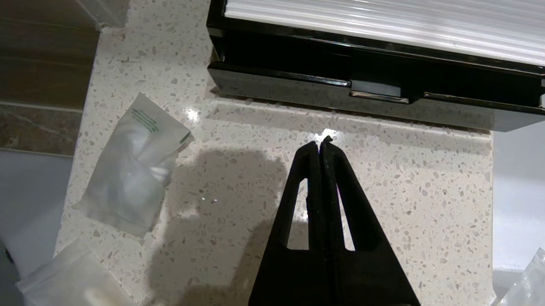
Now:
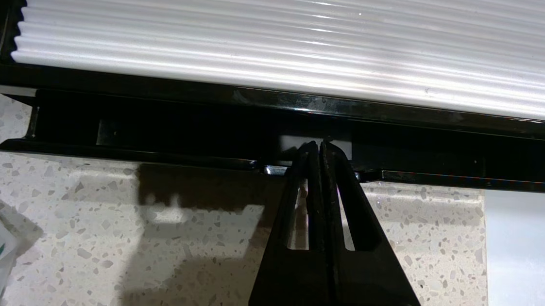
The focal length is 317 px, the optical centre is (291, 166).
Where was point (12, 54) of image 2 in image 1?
[225, 13]
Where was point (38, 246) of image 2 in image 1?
[191, 146]
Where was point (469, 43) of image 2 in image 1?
[482, 16]
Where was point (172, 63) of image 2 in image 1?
[308, 21]
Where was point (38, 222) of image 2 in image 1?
[191, 131]
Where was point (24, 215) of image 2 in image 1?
[184, 125]
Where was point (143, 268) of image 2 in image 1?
[256, 165]
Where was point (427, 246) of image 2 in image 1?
[449, 166]
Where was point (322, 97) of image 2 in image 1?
[393, 43]
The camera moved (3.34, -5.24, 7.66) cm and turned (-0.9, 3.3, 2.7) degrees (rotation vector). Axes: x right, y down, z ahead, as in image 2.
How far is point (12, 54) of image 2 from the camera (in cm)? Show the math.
In image 1: (225, 13)
Lens distortion: small
With the camera's turn undone = (225, 13) rotated by (0.9, -3.3, -2.7) degrees = (198, 8)
Parallax in x = 198 − 12 = 186 px
Pixels from centre = 198 − 291 = -93 px
Depth = (focal length × move right − pixels from centre × move ahead) / parallax = (317 × 3.34 − (-93) × 7.66) / 186 = (1058.78 − (-712.38)) / 186 = 1771.16 / 186 = 9.5 cm
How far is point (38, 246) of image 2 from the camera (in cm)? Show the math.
In image 1: (191, 146)
Lens distortion: small
With the camera's turn undone = (191, 146) rotated by (0.9, -3.3, -2.7) degrees = (169, 146)
Parallax in x = 169 − 38 = 131 px
Pixels from centre = 169 − 291 = -122 px
Depth = (focal length × move right − pixels from centre × move ahead) / parallax = (317 × 3.34 − (-122) × 7.66) / 131 = (1058.78 − (-934.52)) / 131 = 1993.3 / 131 = 15.2 cm
